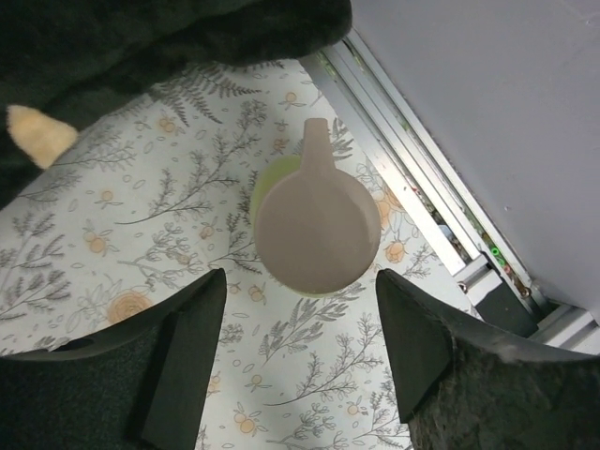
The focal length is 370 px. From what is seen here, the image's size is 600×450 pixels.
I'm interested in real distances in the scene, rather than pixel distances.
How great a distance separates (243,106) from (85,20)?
143 millimetres

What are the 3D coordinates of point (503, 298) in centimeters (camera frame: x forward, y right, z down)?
(35.0, 19.3, 6.7)

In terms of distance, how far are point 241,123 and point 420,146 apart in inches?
7.19

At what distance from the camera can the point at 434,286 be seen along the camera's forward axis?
12.86 inches

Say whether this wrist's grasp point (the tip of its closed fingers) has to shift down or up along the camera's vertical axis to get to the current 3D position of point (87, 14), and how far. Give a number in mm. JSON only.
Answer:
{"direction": "up", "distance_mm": 126}

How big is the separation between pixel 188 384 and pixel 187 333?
1.5 centimetres

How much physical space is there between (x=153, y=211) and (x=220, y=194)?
5.9cm

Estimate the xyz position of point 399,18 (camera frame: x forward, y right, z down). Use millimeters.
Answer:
(298, 79, -173)

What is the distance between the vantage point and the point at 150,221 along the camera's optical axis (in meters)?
0.311

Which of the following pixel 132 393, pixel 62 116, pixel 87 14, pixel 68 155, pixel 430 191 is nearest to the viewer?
pixel 132 393

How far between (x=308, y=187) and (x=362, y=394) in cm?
25.7

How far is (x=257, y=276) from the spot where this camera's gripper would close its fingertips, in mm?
174

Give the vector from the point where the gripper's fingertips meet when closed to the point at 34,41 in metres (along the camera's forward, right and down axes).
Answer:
(0.028, -0.131, -0.110)

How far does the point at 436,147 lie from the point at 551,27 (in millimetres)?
181

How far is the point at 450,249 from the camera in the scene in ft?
1.132

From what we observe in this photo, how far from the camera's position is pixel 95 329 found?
31.1cm

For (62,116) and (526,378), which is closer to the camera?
(526,378)

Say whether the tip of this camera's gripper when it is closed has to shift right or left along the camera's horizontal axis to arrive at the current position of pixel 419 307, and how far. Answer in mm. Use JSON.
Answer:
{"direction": "right", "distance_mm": 32}

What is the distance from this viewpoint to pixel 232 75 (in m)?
0.313

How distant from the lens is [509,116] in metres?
0.265

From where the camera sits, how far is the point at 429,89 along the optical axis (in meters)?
0.327

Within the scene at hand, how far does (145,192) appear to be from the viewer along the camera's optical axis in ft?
1.019

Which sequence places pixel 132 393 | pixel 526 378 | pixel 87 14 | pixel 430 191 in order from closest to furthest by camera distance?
pixel 526 378, pixel 132 393, pixel 87 14, pixel 430 191

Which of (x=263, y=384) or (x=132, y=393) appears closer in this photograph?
(x=132, y=393)

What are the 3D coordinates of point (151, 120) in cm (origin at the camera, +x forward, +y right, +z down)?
(31.0, -12.9, -9.2)

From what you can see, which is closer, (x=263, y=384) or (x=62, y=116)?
(x=62, y=116)

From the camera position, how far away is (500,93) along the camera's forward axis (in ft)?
0.847
